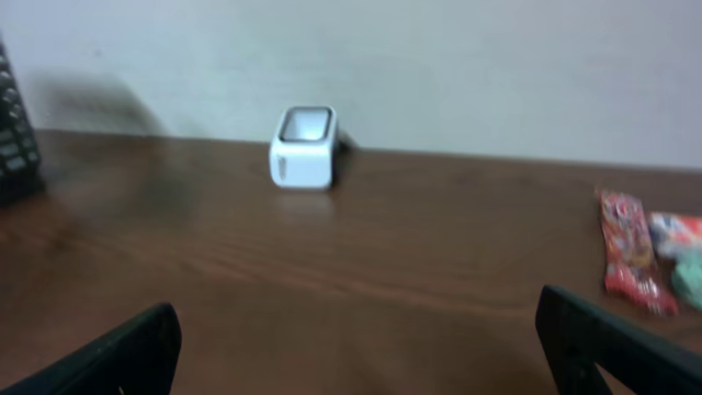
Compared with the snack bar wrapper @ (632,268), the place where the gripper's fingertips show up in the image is lower.
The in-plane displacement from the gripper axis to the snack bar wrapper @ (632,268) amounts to 25.1cm to the right and 11.7cm down.
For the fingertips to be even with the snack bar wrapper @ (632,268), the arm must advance 18.8cm.
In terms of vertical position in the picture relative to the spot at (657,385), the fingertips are further up.
